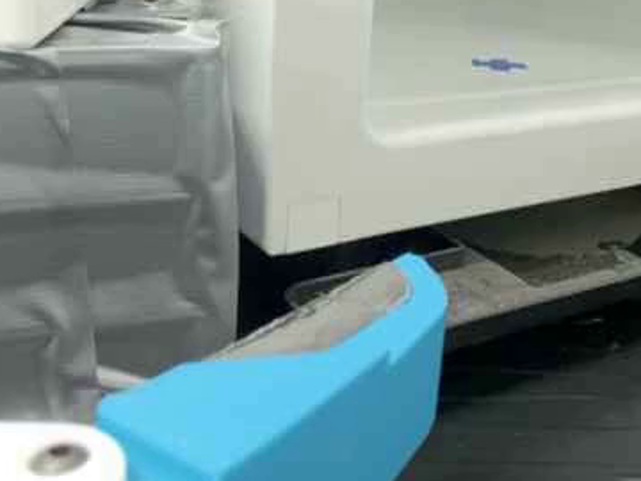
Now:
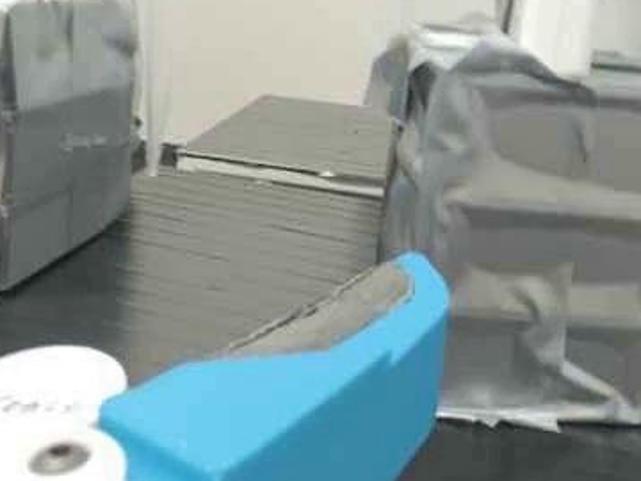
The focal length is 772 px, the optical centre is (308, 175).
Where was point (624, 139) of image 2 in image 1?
[104, 113]
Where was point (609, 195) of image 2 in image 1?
[106, 178]
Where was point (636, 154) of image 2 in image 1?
[124, 128]
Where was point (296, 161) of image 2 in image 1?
out of view
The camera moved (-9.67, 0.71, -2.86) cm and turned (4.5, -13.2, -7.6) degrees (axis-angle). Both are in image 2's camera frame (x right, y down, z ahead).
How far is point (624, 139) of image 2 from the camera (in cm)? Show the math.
In image 1: (104, 113)
Lens distortion: small
Corrected for the turn = (104, 113) rotated by (-4.5, 13.2, 7.6) degrees = (292, 161)
Disparity in x = 292 − 624 = -332 px
Pixels from centre = 292 − 308 = -16 px
Depth = (focal length × move right − pixels from centre × move ahead) / disparity = (772 × (-9.67) − (-16) × (-2.86)) / (-332) = (-7465.24 − 45.76) / (-332) = -7511 / (-332) = 22.6 cm
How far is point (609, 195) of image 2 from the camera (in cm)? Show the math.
In image 1: (106, 178)
Lens distortion: small
Corrected for the turn = (106, 178) rotated by (-4.5, 13.2, 7.6) degrees = (285, 223)
Disparity in x = 285 − 609 = -324 px
Pixels from centre = 285 − 308 = -23 px
Depth = (focal length × move right − pixels from centre × move ahead) / disparity = (772 × (-9.67) − (-23) × (-2.86)) / (-324) = (-7465.24 − 65.78) / (-324) = -7531.02 / (-324) = 23.2 cm
